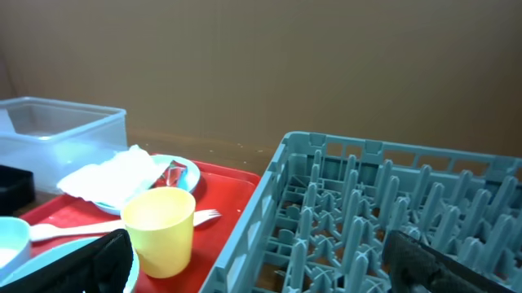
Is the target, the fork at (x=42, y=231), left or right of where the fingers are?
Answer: Left.
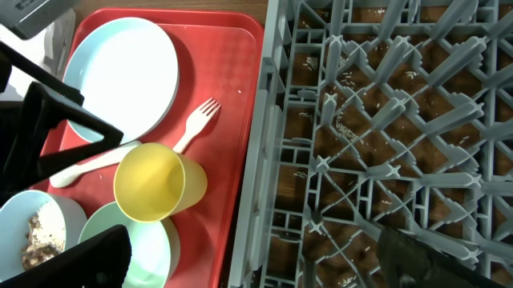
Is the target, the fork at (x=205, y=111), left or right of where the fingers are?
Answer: Left.
